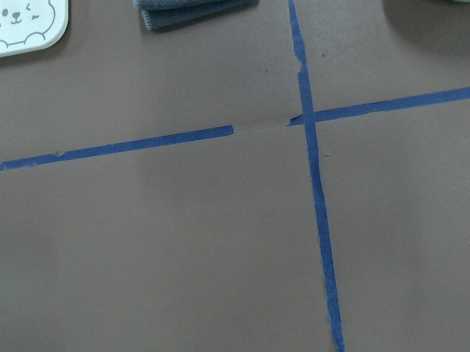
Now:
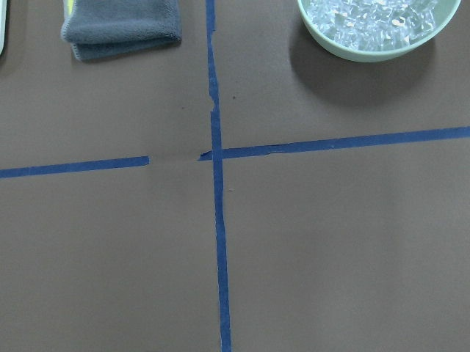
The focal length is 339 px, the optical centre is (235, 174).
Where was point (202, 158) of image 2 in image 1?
[292, 122]
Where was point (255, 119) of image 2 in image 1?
[349, 77]
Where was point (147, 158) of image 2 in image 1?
[230, 127]
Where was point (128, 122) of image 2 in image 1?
[207, 91]
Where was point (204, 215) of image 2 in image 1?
[299, 184]
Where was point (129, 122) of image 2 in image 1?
[208, 90]
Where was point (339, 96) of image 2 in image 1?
[444, 44]
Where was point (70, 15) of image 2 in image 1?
out of view
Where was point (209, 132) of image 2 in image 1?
[298, 94]
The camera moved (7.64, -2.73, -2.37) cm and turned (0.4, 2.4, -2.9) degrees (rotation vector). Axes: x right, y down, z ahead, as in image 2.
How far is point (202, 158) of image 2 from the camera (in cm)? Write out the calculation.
In image 1: (292, 122)
Lens distortion: small
Corrected for the turn = (292, 122) rotated by (-0.4, -2.4, 2.9) degrees = (280, 127)
Shift in x = 280 − 202 = 78 px
Pixels from centre = 280 − 235 = 45 px
Depth = (focal length × move right − pixels from centre × move ahead) ÷ shift = (339 × 7.64 − 45 × (-2.37)) ÷ 78 = (2589.96 − (-106.65)) ÷ 78 = 2696.61 ÷ 78 = 34.6 cm
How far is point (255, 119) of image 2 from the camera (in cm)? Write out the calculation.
In image 1: (349, 77)
Lens distortion: small
Corrected for the turn = (349, 77) rotated by (-0.4, -2.4, 2.9) degrees = (338, 86)
Shift in x = 338 − 255 = 83 px
Pixels from centre = 338 − 235 = 103 px
Depth = (focal length × move right − pixels from centre × move ahead) ÷ shift = (339 × 7.64 − 103 × (-2.37)) ÷ 83 = (2589.96 − (-244.11)) ÷ 83 = 2834.07 ÷ 83 = 34.1 cm
